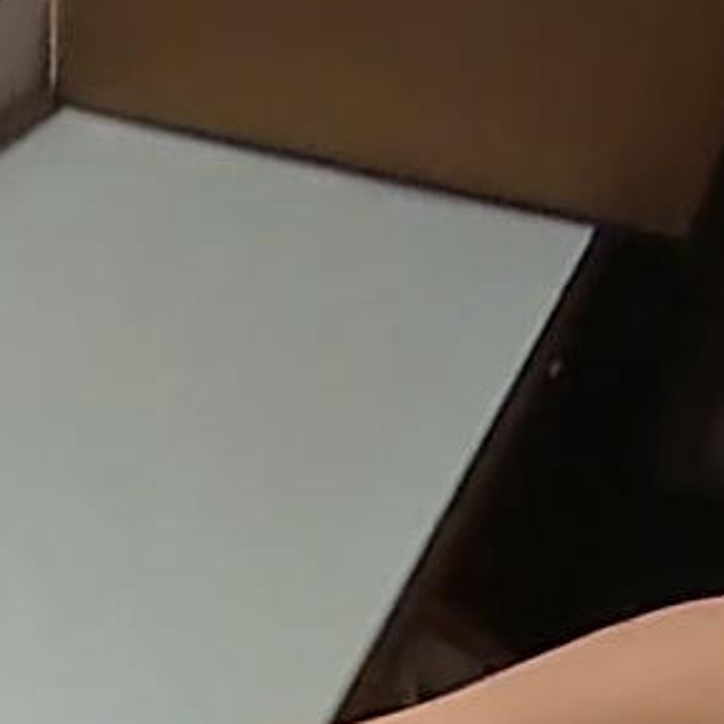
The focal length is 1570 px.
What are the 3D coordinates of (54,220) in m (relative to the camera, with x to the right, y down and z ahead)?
(-0.136, -0.063, 0.686)

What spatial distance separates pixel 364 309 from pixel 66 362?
136 millimetres

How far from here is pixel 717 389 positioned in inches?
35.43

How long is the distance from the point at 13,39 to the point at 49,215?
0.279 ft

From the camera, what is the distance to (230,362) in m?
0.697

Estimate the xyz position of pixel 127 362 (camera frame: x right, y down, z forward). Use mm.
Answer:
(-103, 0, 686)

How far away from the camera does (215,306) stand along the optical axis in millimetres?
699

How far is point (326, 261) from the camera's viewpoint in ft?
2.329

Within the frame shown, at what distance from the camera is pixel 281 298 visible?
0.703 metres

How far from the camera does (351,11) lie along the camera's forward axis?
2.443 feet

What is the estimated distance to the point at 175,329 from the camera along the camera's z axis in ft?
2.275

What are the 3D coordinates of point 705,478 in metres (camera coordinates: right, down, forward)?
(0.196, 0.067, 0.936)

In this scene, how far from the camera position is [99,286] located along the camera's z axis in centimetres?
68.7

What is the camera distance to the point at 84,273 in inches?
27.01
